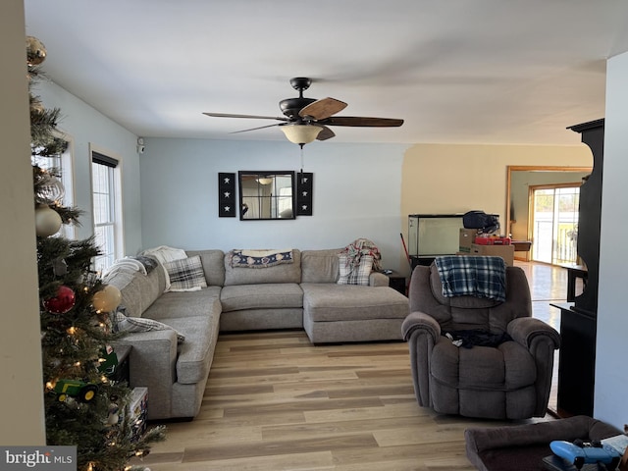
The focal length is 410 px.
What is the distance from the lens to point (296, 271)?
209 inches

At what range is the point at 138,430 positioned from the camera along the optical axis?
8.00 feet

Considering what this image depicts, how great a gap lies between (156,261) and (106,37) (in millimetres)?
2893

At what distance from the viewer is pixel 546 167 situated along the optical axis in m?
6.13

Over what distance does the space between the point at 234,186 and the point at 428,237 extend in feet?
9.46

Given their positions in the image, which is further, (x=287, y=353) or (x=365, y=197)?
(x=365, y=197)

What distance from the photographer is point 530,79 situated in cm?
292

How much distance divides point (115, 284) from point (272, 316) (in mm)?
1840

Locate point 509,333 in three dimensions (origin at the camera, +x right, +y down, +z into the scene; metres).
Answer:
(1.38, 0.69, 2.90)

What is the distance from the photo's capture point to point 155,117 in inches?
161

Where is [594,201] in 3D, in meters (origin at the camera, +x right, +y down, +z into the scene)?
(1.76, -0.21, 2.59)

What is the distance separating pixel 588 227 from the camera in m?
2.65

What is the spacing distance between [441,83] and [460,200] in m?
3.40

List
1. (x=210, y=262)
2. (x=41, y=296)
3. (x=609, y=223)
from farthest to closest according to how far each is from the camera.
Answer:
(x=210, y=262) → (x=609, y=223) → (x=41, y=296)

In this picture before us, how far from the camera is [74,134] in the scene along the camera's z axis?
3184 mm

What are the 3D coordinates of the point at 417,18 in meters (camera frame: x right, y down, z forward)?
(0.49, -1.02, 1.93)

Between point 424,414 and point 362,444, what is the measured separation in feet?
1.90

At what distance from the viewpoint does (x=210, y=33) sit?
2102 mm

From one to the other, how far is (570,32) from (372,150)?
3758mm

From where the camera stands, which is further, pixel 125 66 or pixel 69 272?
pixel 125 66

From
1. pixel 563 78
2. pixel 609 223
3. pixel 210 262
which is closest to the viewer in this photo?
pixel 609 223

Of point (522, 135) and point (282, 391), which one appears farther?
point (522, 135)

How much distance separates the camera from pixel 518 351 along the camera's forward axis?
8.65ft
